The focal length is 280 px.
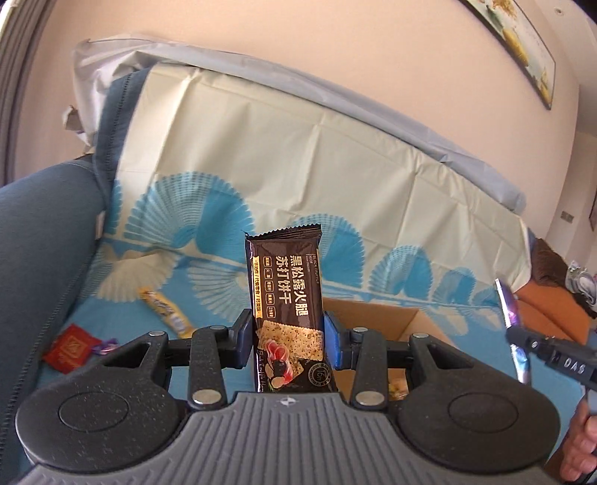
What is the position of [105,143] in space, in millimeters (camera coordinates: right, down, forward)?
(-370, -213, 439)

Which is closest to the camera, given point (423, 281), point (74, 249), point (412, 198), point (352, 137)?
point (74, 249)

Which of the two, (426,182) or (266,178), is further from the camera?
(426,182)

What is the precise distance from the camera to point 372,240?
27.14 inches

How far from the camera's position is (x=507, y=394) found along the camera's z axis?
0.048 m

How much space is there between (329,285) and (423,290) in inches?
14.24

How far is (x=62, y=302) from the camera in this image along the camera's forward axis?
0.964ft

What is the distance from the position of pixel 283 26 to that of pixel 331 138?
377 millimetres

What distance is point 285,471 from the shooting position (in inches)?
1.54

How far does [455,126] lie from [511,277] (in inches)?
30.49

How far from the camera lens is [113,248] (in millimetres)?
451

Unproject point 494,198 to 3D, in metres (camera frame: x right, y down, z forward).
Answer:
(0.828, -0.206, 0.890)

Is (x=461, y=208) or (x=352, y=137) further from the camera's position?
(x=461, y=208)

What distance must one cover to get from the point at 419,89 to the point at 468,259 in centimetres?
62.2

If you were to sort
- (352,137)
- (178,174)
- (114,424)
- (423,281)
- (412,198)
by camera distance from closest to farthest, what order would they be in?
(114,424), (178,174), (352,137), (412,198), (423,281)

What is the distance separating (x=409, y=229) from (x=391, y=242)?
2.92 inches

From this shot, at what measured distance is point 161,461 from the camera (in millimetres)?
37

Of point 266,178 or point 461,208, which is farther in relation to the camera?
point 461,208

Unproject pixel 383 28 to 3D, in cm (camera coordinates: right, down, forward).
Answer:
(29.8, -70.2, 63.7)

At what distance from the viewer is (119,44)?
0.429 metres

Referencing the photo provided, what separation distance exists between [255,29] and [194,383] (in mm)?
809

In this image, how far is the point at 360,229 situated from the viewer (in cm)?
66.6

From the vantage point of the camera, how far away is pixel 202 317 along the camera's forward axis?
0.443 m
